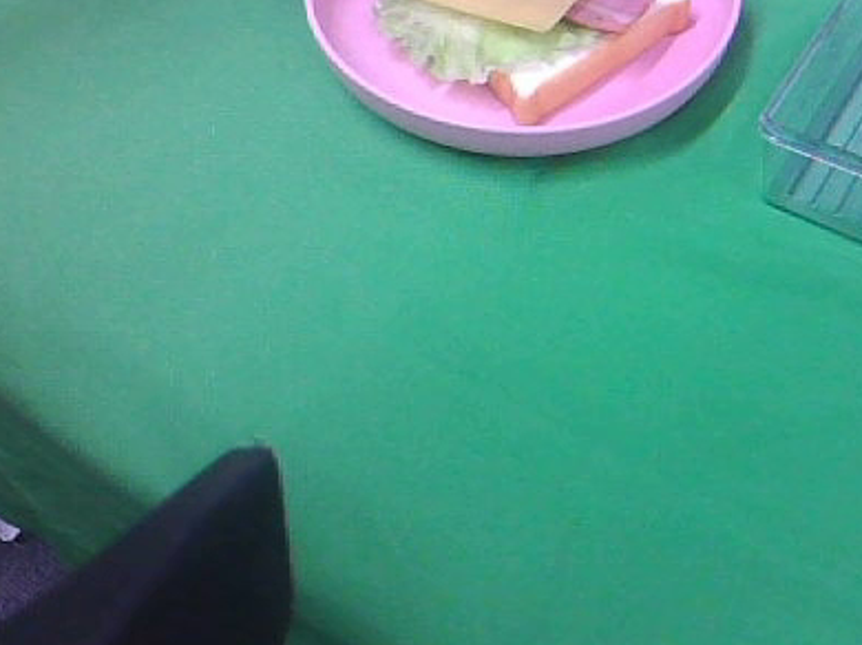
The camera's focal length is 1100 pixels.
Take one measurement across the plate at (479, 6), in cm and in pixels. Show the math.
True span ≈ 20.0 cm
Edge pixels: (306, 6), (739, 6)
Span in pixels = 739 − 306 = 433 px
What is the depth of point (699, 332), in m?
0.426
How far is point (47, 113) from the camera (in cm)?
50.1
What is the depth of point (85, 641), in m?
0.079
